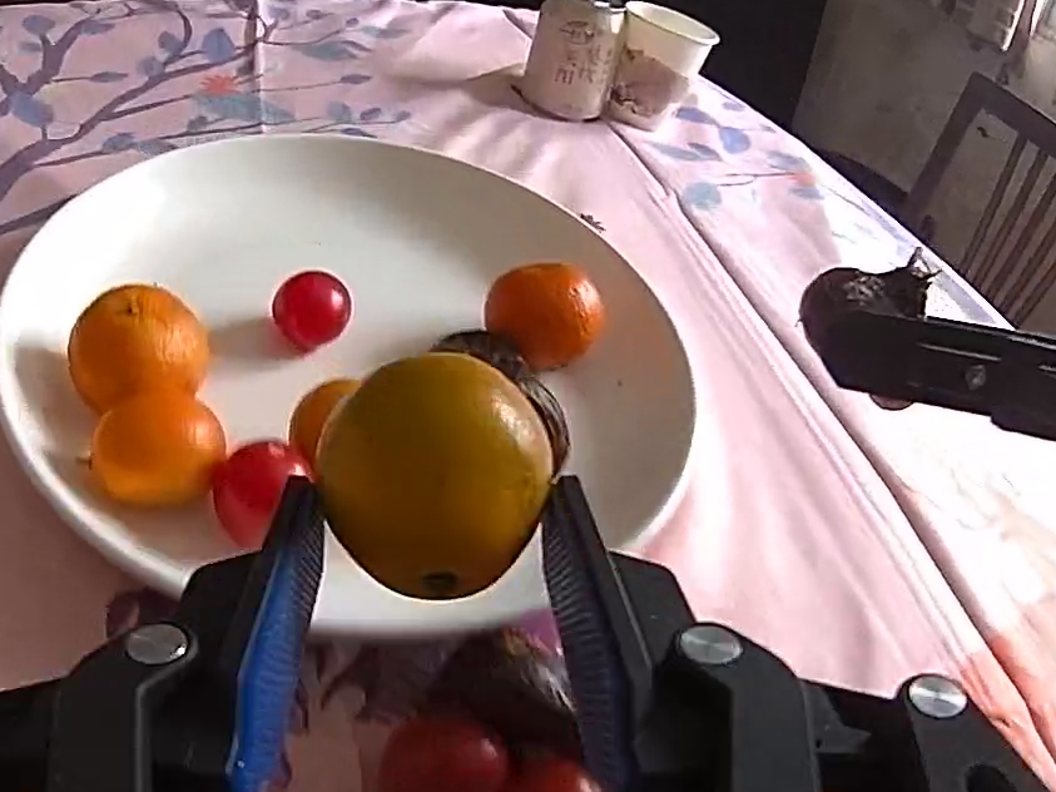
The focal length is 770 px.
Checking the white plate at (416,228) against the large yellow fruit at (437,455), the one with less depth is the large yellow fruit.
For the large yellow fruit at (437,455), the width is 3.4 cm.
In camera coordinates, the can at (576,41) has a depth of 51.3 cm.
